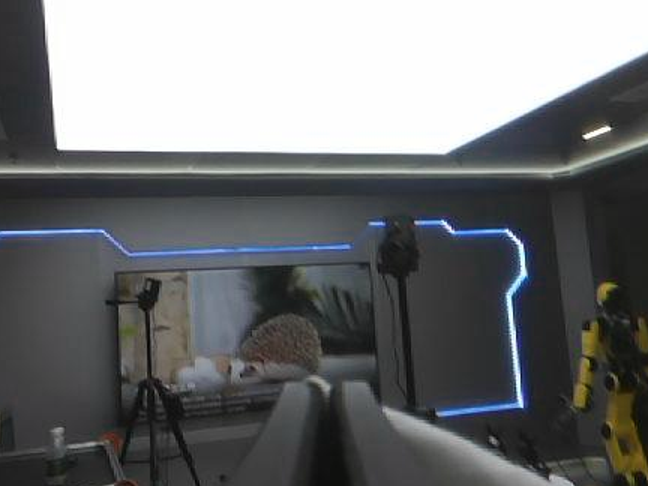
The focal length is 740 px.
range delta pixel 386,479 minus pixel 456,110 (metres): -4.6
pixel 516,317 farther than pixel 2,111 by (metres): 1.7
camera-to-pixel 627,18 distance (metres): 3.4
